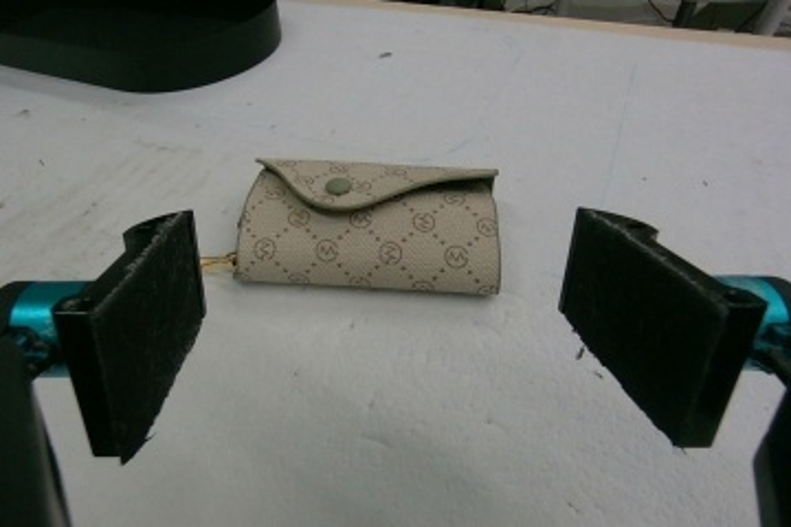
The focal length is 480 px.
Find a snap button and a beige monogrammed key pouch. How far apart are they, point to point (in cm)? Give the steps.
Snap button: pixel (339, 185), depth ~ 18.9 cm
Beige monogrammed key pouch: pixel (350, 225), depth ~ 18.3 cm
Difference in the image plane ~ 1.7 cm
Depth difference = 18.9 - 18.3 = 0.6 cm
Total distance = sqrt(difference in the image plane**2 + depth difference**2) = sqrt(1.7**2 + 0.6**2) = 1.8 cm
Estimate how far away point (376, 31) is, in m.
0.379
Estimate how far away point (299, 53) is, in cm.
36.2
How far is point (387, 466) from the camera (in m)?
0.142
